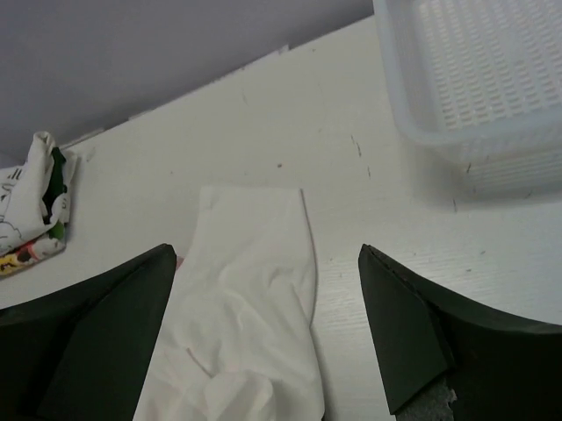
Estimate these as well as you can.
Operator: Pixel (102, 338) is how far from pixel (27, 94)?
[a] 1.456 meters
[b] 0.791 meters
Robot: [b]
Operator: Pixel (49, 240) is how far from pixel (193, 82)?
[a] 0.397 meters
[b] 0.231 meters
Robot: [a]
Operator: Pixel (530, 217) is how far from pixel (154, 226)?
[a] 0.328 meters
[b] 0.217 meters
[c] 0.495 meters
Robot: [c]
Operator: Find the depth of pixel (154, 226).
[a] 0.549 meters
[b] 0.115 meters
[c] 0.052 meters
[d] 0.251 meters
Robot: [a]
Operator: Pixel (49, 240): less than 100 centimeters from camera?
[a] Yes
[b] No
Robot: [a]
